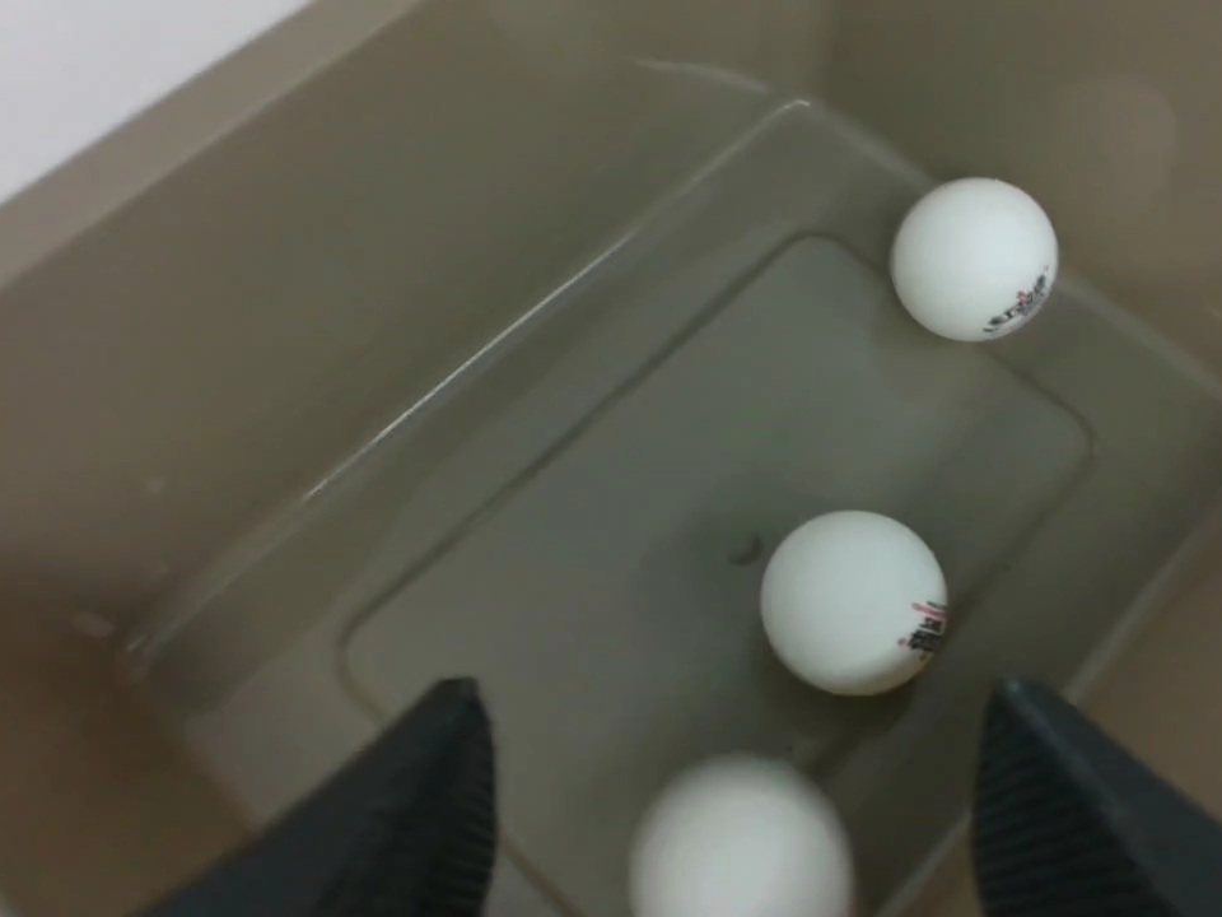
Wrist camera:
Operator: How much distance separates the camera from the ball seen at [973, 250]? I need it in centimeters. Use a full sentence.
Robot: The distance between the lens and the ball seen at [973, 250] is 28.8 cm.
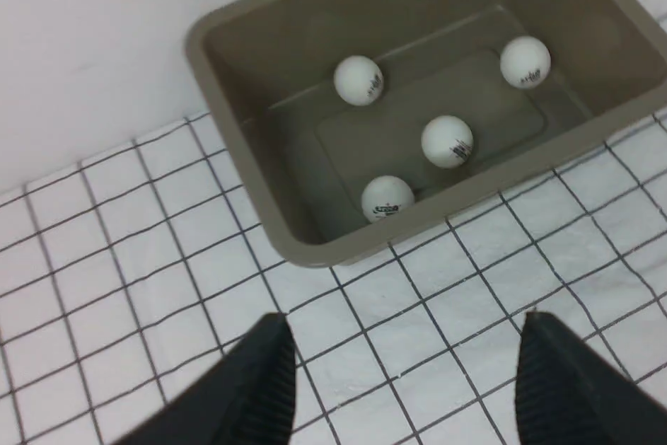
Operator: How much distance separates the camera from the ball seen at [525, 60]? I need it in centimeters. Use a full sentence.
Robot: The distance between the lens and the ball seen at [525, 60] is 54.0 cm.
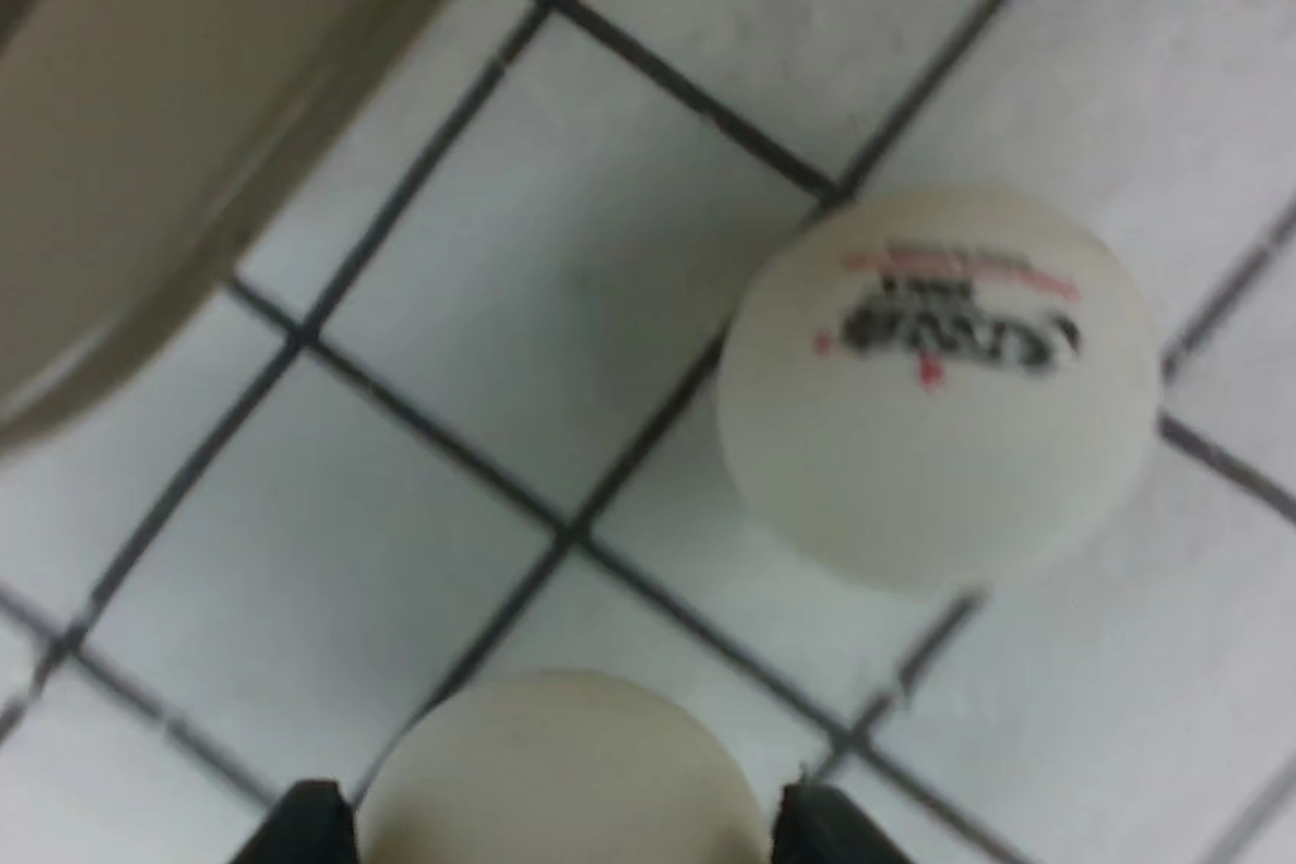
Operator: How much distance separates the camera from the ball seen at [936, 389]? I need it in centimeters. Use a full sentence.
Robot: The distance between the lens and the ball seen at [936, 389] is 11.3 cm.
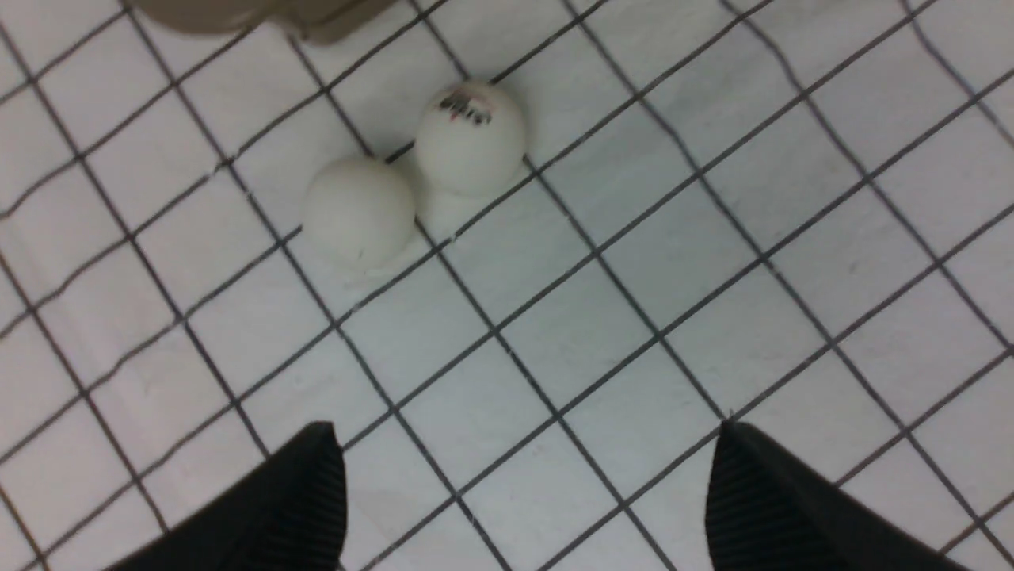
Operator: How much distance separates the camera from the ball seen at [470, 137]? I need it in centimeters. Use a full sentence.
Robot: The distance between the lens and the ball seen at [470, 137] is 24.4 cm.
